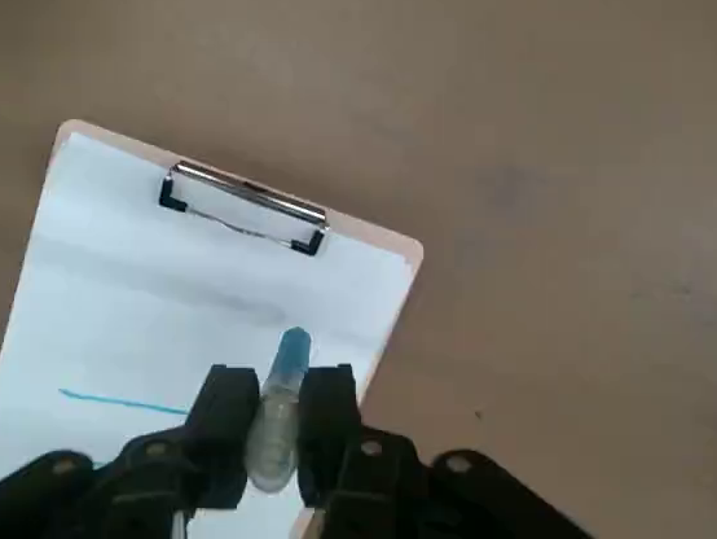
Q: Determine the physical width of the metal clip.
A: 1.1 inches
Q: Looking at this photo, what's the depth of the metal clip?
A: 11.3 inches
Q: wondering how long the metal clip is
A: 3.9 inches
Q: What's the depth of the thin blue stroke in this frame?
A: 12.2 inches
